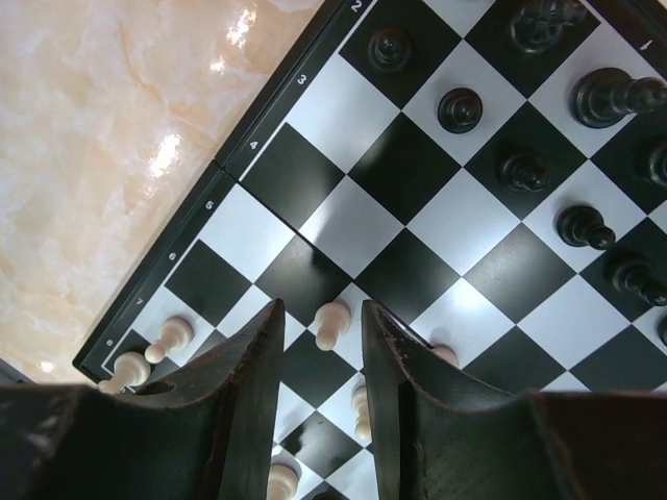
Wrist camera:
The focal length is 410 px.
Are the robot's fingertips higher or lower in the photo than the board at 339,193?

lower

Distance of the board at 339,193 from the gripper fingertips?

about 4.8 cm

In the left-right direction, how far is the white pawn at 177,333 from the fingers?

6.9 cm to the left

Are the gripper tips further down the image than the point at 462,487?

no

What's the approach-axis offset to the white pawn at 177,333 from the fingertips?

about 1.3 cm

